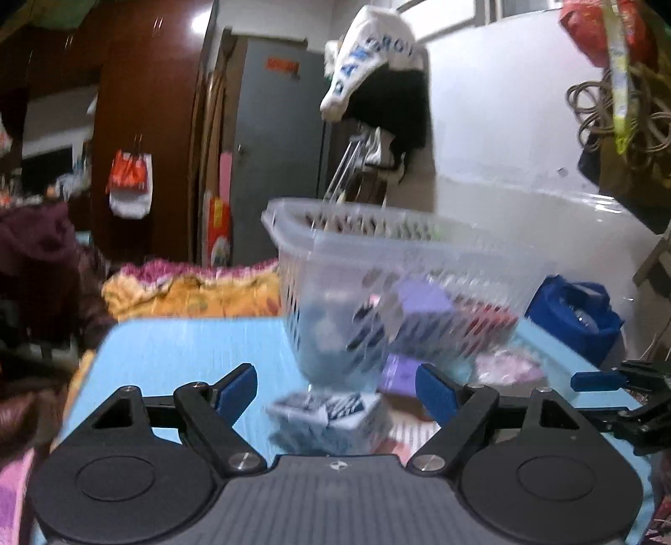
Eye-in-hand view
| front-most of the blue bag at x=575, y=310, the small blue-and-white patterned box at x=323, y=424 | small blue-and-white patterned box |
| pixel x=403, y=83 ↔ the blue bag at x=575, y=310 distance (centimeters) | 113 |
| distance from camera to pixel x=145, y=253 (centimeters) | 202 |
